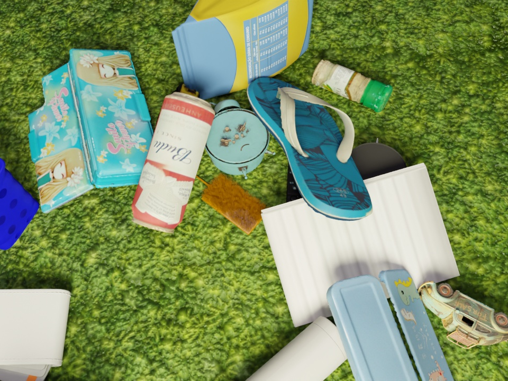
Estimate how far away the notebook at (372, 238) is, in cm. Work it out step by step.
Opposite edges: (276, 270), (442, 219)
Physical span ≈ 20.8 cm
Apparent span = √((442 - 276)² + (270 - 219)²) = 174 px
Focal length ≈ 490 px
Depth = focal length × physical span / apparent span = 490 × 20.8 / 174 = 58.6 cm
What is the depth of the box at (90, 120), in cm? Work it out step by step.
Opposite edges: (72, 49), (71, 200)
Physical span ≈ 21.4 cm
Apparent span = √((72 - 71)² + (200 - 49)²) = 151 px
Depth = focal length × physical span / apparent span = 490 × 21.4 / 151 = 69.4 cm
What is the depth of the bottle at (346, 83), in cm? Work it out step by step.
Opposite edges: (315, 69), (387, 101)
Physical span ≈ 11.5 cm
Apparent span = √((387 - 315)² + (101 - 69)²) = 79 px
Depth = focal length × physical span / apparent span = 490 × 11.5 / 79 = 71.3 cm
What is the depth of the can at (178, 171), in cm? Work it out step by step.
Opposite edges: (193, 95), (151, 229)
Physical span ≈ 17.6 cm
Apparent span = √((193 - 151)² + (229 - 95)²) = 140 px
Depth = focal length × physical span / apparent span = 490 × 17.6 / 140 = 61.6 cm
